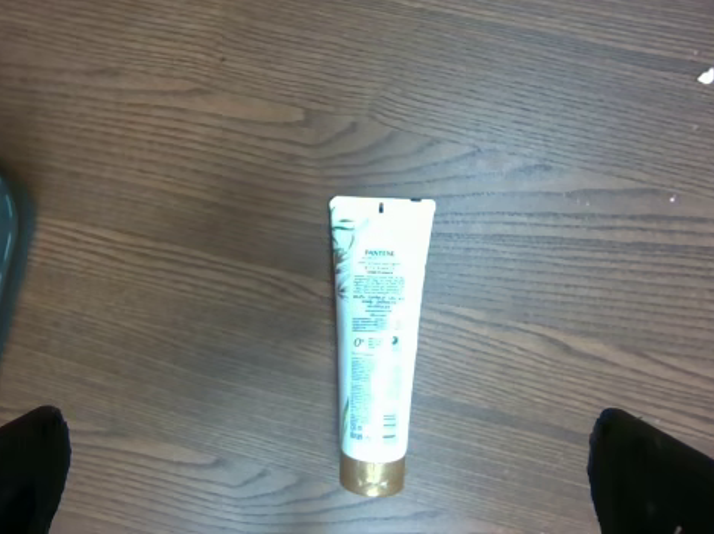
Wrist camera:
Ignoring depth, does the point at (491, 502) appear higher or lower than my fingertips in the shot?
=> lower
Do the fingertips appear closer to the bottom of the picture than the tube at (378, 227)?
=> yes
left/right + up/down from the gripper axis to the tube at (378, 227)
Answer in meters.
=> 0.041 to the right, 0.065 down
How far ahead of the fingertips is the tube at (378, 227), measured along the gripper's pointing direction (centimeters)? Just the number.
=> 26.8
